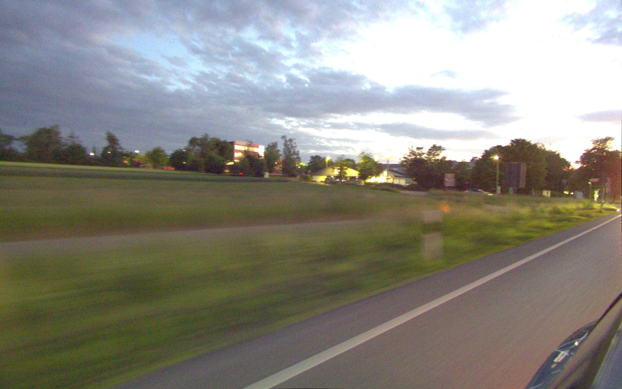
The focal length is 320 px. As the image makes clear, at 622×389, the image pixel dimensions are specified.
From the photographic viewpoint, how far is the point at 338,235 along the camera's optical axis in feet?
25.9

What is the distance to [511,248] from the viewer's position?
845cm

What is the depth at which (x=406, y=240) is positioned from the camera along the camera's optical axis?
9143 mm

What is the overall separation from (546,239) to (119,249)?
11.7 meters

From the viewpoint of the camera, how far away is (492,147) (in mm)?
75164

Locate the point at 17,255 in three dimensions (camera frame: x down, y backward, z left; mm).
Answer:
(882, -4561, 4104)

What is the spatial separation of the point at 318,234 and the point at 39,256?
5.57 meters

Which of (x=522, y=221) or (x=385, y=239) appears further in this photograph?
(x=522, y=221)

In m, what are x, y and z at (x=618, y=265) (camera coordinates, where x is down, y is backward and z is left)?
(1.48, -6.66, -6.45)

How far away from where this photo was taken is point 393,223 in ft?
31.9

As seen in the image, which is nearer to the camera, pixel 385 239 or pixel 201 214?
pixel 385 239

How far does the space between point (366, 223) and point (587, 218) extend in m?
17.5

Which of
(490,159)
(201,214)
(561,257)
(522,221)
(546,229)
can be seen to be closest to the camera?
(561,257)

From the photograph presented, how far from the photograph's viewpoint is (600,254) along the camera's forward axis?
25.5ft

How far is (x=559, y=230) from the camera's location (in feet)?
41.1

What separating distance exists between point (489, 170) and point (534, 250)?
71663 millimetres

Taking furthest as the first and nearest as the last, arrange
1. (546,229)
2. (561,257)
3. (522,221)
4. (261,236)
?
1. (522,221)
2. (546,229)
3. (561,257)
4. (261,236)

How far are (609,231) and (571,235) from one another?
301cm

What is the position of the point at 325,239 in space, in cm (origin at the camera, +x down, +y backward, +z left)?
(106, -725, -43)

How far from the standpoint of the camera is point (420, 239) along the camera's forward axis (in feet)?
32.3

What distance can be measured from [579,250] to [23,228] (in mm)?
14163

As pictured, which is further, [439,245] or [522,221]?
[522,221]

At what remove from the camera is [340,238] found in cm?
813
